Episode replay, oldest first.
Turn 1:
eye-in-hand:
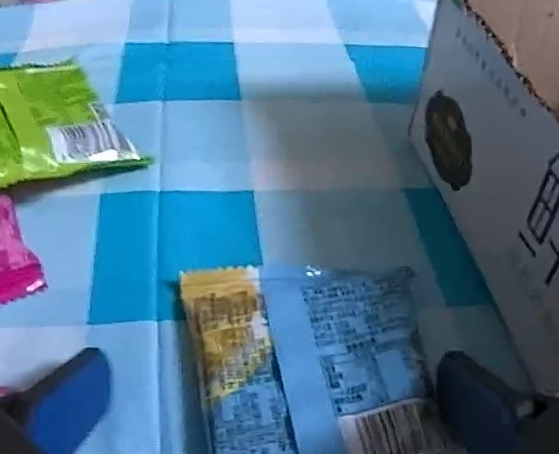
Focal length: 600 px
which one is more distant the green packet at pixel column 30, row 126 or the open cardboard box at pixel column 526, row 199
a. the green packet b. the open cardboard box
a. the green packet
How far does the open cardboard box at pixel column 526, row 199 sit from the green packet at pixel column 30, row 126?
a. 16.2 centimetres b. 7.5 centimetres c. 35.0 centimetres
a. 16.2 centimetres
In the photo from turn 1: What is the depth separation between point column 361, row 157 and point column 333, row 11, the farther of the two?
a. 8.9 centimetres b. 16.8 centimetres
a. 8.9 centimetres
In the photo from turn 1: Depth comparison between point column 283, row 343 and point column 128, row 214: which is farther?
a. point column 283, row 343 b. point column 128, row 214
b. point column 128, row 214
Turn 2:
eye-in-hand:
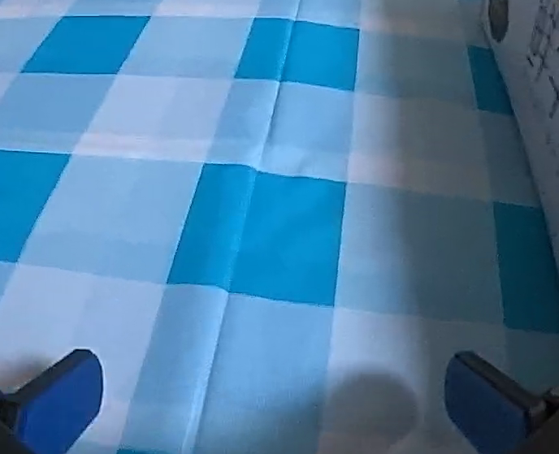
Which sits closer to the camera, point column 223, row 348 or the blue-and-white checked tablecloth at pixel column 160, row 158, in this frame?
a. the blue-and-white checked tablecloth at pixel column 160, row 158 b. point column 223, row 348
b. point column 223, row 348
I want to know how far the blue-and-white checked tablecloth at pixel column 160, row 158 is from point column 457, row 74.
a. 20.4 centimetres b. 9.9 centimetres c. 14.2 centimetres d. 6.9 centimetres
c. 14.2 centimetres
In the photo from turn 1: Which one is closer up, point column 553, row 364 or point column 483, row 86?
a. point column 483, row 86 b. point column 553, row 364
b. point column 553, row 364
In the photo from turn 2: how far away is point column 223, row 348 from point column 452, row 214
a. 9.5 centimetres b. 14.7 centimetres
a. 9.5 centimetres
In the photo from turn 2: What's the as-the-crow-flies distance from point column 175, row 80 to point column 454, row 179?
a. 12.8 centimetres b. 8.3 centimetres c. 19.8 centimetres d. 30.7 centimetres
a. 12.8 centimetres
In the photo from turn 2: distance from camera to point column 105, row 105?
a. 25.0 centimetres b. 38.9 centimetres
a. 25.0 centimetres
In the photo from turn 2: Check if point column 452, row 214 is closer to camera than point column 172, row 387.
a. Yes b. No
b. No
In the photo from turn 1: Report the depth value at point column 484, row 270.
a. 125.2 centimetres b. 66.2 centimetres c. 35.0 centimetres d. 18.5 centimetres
d. 18.5 centimetres
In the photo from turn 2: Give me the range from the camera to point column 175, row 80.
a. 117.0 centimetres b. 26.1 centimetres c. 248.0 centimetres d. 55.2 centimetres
b. 26.1 centimetres
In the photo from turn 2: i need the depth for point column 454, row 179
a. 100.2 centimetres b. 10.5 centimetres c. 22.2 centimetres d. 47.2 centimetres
c. 22.2 centimetres
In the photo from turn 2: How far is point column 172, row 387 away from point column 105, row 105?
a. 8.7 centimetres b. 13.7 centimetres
b. 13.7 centimetres
